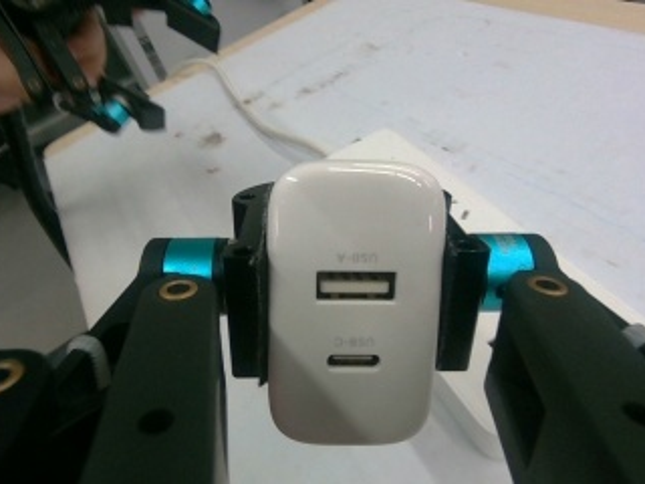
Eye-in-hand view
At what distance from the camera does the white USB charger block @ [353, 311] appear? Roughly is fine.
=> 9 cm
From where the camera sits, does point [63, 238] lie nearer than point [547, 289]? Reply YES or NO.
=> NO
From where this photo was taken, how far away is point [240, 128]? Roughly is fine.
=> 45 cm
